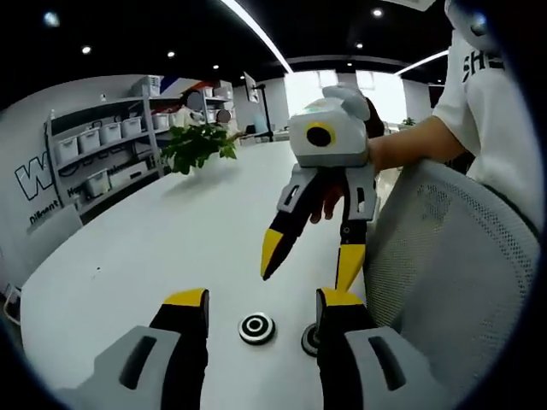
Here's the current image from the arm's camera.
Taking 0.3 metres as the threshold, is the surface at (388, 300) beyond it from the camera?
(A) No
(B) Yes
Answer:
(A)
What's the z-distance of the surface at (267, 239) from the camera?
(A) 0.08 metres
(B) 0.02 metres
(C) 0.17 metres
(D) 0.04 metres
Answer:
(C)
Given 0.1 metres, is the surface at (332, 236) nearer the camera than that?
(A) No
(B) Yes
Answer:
(A)
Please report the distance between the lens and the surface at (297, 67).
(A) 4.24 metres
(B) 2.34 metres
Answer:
(A)
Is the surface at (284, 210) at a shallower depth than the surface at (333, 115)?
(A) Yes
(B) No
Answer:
(B)
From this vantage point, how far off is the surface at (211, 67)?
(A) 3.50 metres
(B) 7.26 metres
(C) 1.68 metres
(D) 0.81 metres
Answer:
(A)
